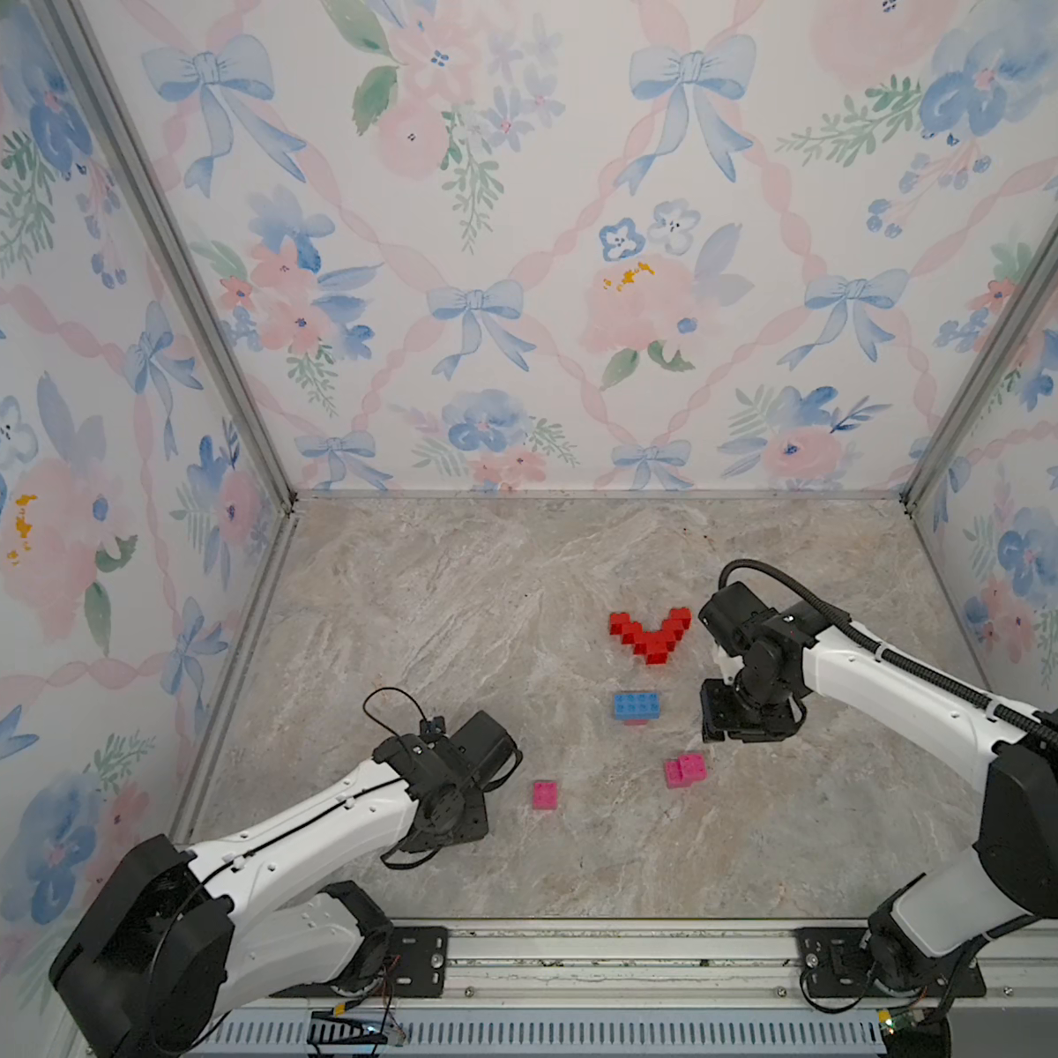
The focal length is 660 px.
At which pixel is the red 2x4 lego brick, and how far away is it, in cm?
(646, 641), 100.9 cm
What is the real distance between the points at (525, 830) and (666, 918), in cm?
20.1
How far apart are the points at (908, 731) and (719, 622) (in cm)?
23.3
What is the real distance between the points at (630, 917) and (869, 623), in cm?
59.0
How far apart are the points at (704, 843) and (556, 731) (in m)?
0.244
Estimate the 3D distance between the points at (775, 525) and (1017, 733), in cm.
75.6
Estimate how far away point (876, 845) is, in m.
0.847
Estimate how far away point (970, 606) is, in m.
1.113
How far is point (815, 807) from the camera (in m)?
0.876
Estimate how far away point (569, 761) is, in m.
0.913
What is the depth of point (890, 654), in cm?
55.4
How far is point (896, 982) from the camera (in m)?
0.682
